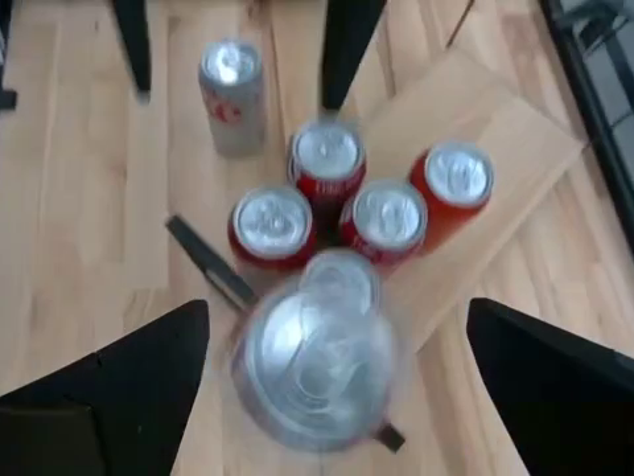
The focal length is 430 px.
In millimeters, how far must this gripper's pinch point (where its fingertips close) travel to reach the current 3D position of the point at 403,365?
359

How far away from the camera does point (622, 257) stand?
1.662 feet

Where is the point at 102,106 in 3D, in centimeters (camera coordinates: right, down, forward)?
(-25.8, -15.8, 50.7)

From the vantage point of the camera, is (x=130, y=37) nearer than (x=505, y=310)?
No

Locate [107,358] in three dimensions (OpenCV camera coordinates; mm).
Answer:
(-35, 20, 71)

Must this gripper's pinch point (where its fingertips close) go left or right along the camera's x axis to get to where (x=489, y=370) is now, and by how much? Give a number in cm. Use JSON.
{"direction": "right", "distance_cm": 3.2}

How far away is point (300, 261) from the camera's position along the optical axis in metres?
0.309

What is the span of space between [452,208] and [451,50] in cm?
29.7

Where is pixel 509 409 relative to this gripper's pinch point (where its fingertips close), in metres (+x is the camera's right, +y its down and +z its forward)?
(0.034, 0.017, -0.017)

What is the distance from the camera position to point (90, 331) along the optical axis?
16.59 inches

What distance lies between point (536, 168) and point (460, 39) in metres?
0.228

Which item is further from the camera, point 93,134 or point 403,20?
point 403,20

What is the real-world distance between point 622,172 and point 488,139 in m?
0.185

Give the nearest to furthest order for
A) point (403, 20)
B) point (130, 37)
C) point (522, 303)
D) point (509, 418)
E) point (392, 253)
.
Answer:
point (509, 418) → point (130, 37) → point (392, 253) → point (522, 303) → point (403, 20)

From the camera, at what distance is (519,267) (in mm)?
489

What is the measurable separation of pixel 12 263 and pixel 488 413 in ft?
1.675

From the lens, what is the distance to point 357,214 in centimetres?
30.9

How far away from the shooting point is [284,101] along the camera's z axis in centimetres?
53.4

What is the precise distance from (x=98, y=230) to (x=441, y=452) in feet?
1.375

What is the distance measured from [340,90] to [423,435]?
373 mm

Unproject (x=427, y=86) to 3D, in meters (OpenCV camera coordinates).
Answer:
(0.129, -0.177, 0.507)

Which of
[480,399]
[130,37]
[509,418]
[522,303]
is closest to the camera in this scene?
[509,418]

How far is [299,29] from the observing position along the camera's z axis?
573 millimetres

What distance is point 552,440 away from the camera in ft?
0.257

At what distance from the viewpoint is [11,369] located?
402mm

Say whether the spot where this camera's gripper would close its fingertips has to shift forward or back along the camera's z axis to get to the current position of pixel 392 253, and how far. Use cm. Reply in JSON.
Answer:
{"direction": "forward", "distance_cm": 19.9}

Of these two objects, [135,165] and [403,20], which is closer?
[135,165]
